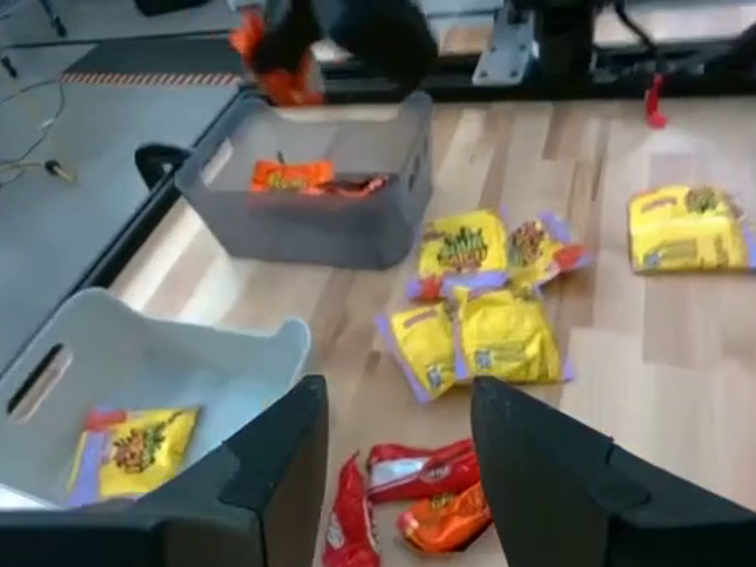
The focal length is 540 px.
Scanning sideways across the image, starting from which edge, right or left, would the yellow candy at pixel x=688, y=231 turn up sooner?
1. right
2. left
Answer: 1
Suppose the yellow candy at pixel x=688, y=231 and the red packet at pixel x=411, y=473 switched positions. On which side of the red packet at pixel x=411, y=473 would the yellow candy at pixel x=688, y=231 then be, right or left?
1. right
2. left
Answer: 2
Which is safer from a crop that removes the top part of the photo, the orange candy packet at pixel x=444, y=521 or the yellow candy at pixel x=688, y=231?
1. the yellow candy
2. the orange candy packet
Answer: 2
